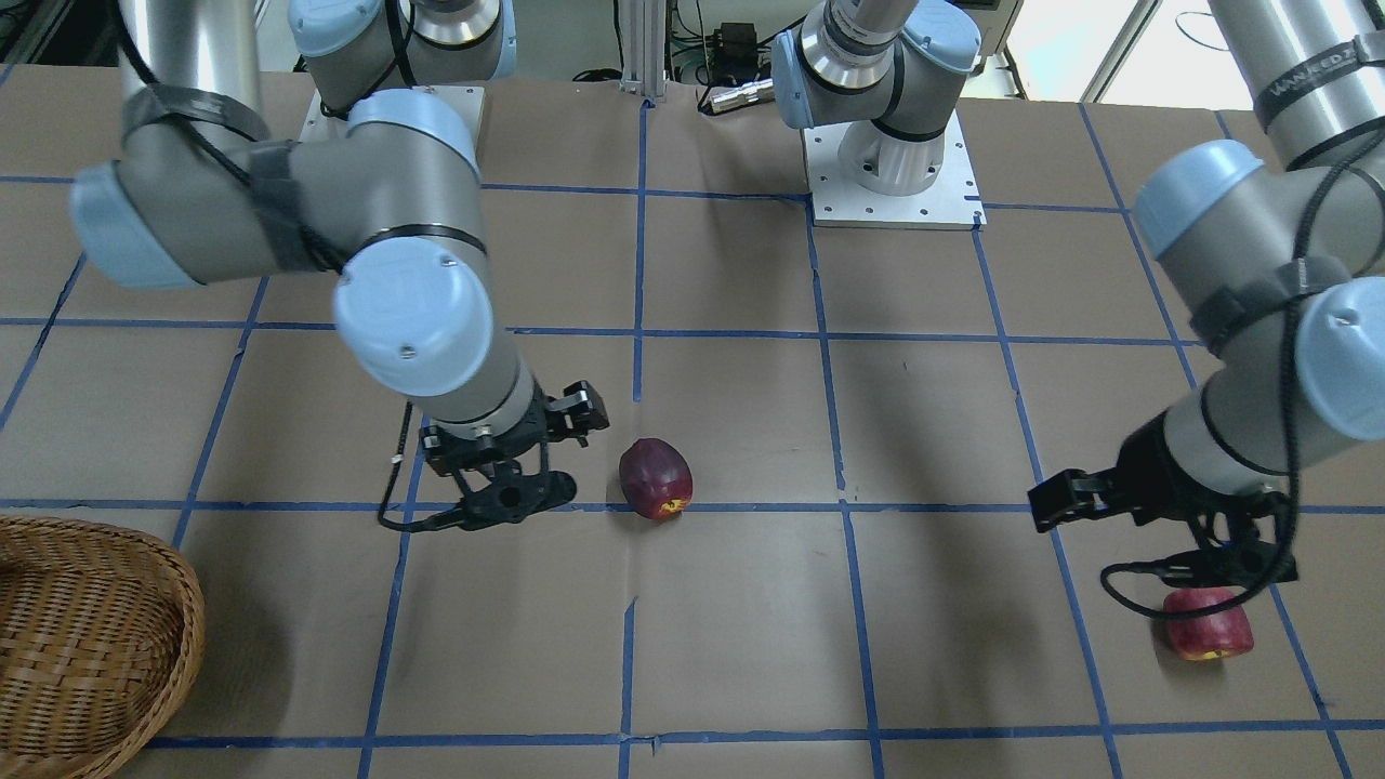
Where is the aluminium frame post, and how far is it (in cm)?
(643, 21), 108.7 cm
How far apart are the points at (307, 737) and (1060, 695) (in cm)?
74.6
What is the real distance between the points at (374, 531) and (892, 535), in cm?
57.4
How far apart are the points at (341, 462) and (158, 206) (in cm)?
48.8
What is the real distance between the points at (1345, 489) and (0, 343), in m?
1.632
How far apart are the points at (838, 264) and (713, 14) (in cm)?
166.0
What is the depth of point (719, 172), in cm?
111.3
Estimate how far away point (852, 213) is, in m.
1.079
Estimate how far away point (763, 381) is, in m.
0.944
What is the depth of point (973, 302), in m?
1.026
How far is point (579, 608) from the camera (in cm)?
79.6
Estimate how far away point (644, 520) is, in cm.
83.9
